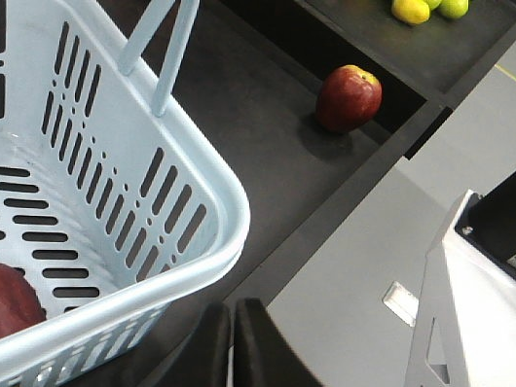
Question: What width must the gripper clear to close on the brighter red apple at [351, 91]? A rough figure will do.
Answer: 8cm

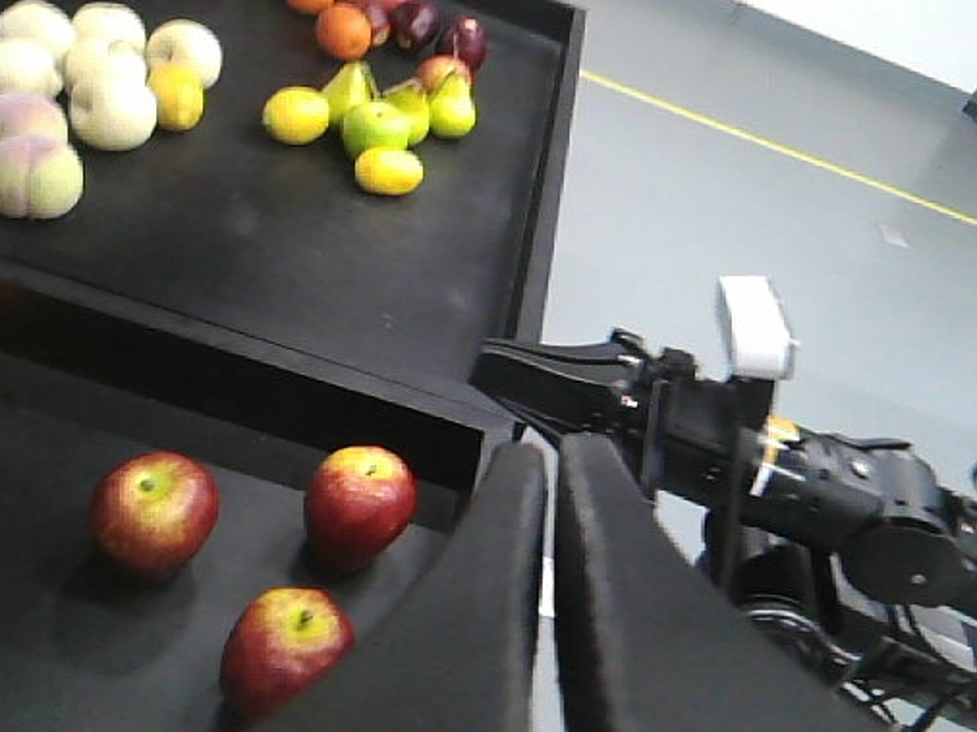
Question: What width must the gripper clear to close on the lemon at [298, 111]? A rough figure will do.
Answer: 7cm

